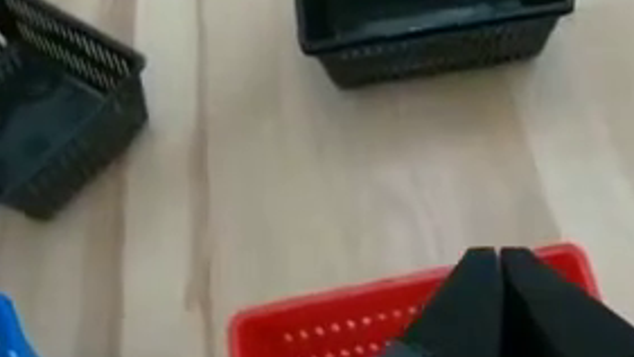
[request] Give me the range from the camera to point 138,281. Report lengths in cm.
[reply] 40.8 cm
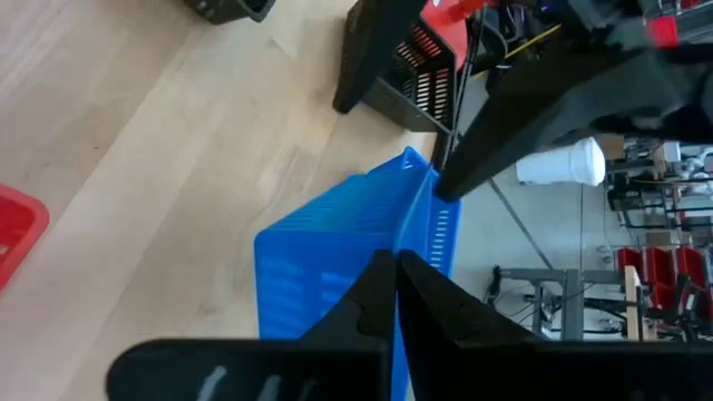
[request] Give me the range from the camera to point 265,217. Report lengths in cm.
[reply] 28.2 cm
